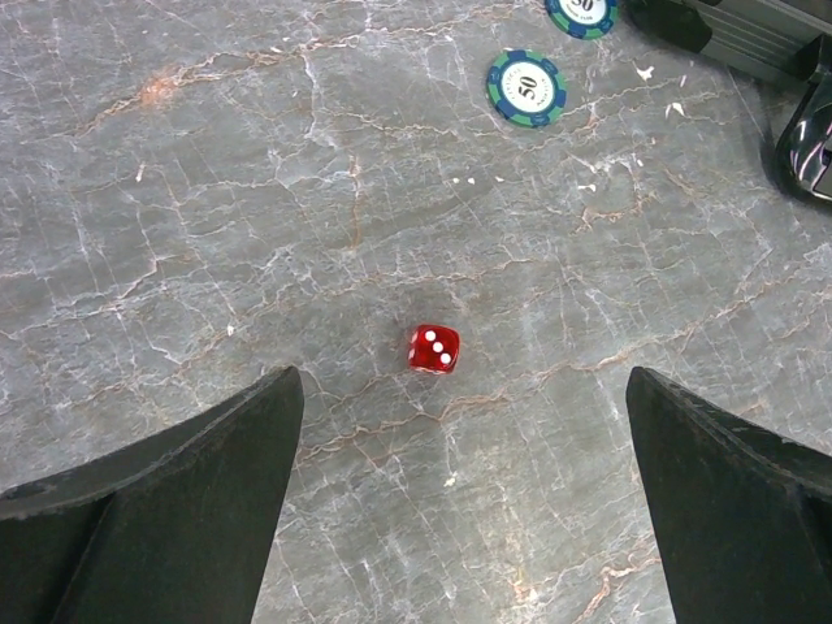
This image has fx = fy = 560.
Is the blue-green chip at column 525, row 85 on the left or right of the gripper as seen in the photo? Looks like right.
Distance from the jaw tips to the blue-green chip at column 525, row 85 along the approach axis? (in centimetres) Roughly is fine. 18 centimetres in the pointing direction.
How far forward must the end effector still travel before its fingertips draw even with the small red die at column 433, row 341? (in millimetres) It's 52 millimetres.
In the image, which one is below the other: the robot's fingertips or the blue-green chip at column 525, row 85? In the image, the robot's fingertips are below the blue-green chip at column 525, row 85.
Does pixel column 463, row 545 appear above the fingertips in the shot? No.
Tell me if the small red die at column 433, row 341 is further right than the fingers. no
